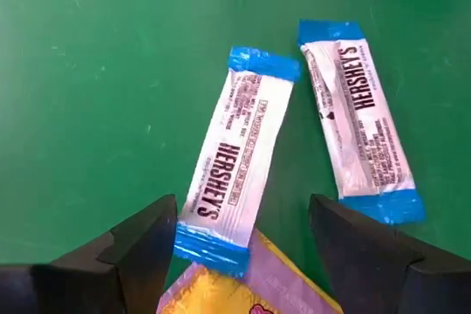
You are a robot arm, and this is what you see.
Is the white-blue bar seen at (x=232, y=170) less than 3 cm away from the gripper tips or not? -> yes
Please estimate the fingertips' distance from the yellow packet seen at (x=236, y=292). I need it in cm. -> Estimated at 3 cm.
